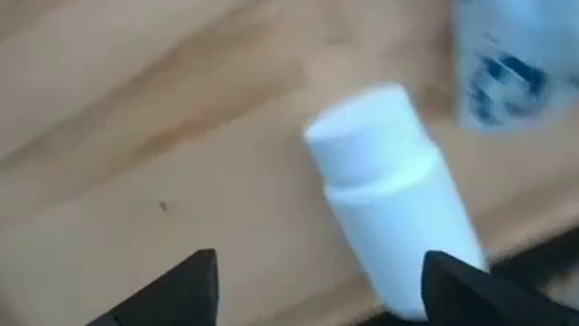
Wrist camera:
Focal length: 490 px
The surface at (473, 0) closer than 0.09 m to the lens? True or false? False
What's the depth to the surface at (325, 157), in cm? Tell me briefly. The depth of the surface at (325, 157) is 17.5 cm.
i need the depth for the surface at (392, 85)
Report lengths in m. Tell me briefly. The camera sees the surface at (392, 85) at a depth of 0.195 m.
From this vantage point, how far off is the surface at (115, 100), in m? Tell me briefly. The surface at (115, 100) is at a depth of 0.181 m.
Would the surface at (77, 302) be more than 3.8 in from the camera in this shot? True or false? True
